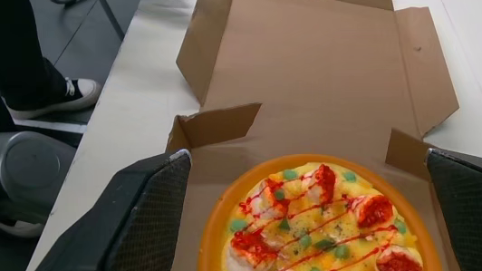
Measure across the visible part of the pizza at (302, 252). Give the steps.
Physical size ≈ 14.1 cm
Opposite edges: (222, 252), (419, 252)
Size in pixels = 419 - 222 = 197 px
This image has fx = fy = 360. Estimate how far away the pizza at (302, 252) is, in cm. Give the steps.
Depth = focal length × physical size / size in pixels = 360 × 14.1 / 197 = 25.8 cm
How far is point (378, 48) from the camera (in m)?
0.412
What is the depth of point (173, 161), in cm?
8.9
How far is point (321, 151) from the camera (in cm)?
31.8
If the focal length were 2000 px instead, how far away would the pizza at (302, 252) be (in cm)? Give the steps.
Depth = focal length × physical size / size in pixels = 2000 × 14.1 / 197 = 143.1 cm
